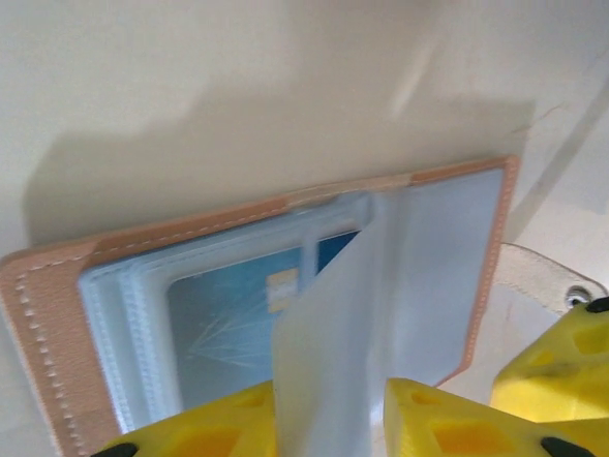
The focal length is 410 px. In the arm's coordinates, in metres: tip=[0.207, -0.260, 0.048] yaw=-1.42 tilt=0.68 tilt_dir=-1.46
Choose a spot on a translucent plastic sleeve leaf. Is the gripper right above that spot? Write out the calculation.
Translucent plastic sleeve leaf: at (331, 342)
Going straight down, the gripper lands at: (319, 381)
Gap right in the picture ≈ 0.005 m
Gap up in the picture ≈ 0.007 m
Picture right, in the arm's axes = (cos(yaw), sin(yaw)) = (cos(-1.42), sin(-1.42)) = (0.150, -0.989)
Picture up, in the arm's axes = (-sin(yaw), cos(yaw)) = (0.989, 0.150)
Move = gap right · picture right + gap up · picture up = 0.005 · (0.150, -0.989) + 0.007 · (0.989, 0.150) = (0.008, -0.004) m
Target = tip + move = (0.207, -0.260) + (0.008, -0.004) = (0.215, -0.264) m
Length of the move = √(0.008² + (-0.004)²) = 0.009 m
Lined up (within 0.02 m)? 0.009 < 0.02, so yes
